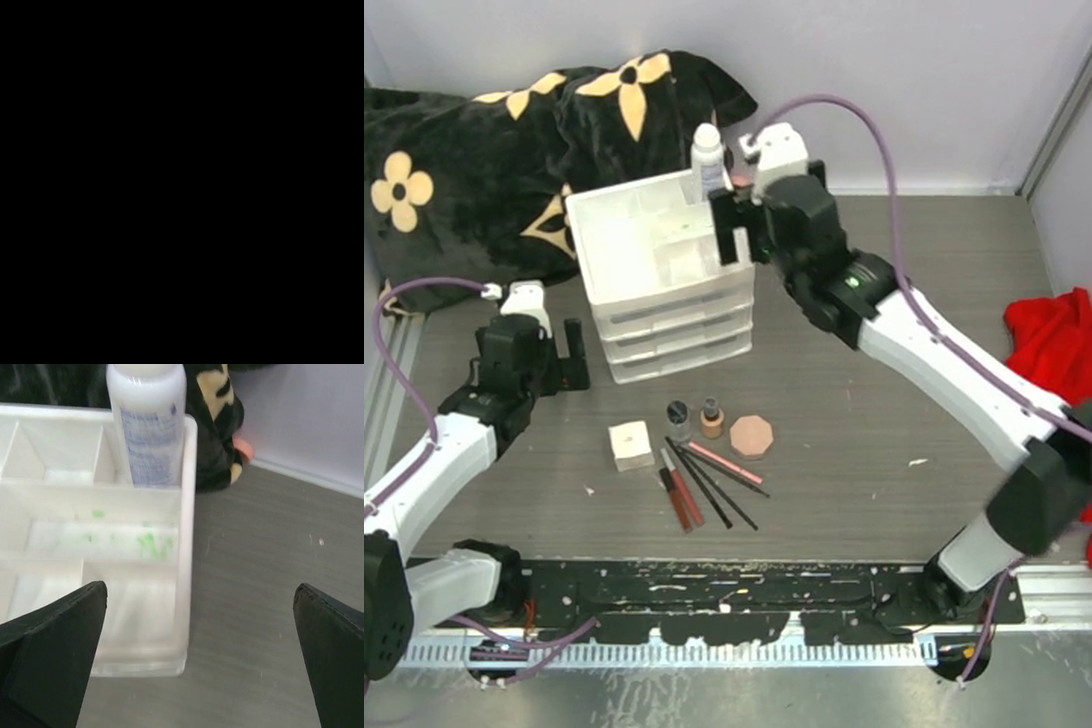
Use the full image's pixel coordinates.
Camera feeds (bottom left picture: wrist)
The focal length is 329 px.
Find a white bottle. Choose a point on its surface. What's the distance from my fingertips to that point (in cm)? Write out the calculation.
Where the fingertips would meet: at (197, 590), depth ≈ 14.9 cm
White bottle: at (146, 421), depth ≈ 18.1 cm
Ahead = object depth - fingertip depth = 18.1 - 14.9 = 3.2 cm
Right of the fingertips ≈ -2.9 cm
Down from the fingertips ≈ -8.9 cm
Straight-line distance = sqrt(ahead^2 + right^2 + down^2) = sqrt(3.2^2 + (-2.9)^2 + (-8.9)^2) = 9.9 cm
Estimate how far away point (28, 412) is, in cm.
23.7
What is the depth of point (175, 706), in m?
0.403
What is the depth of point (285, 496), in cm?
53.8
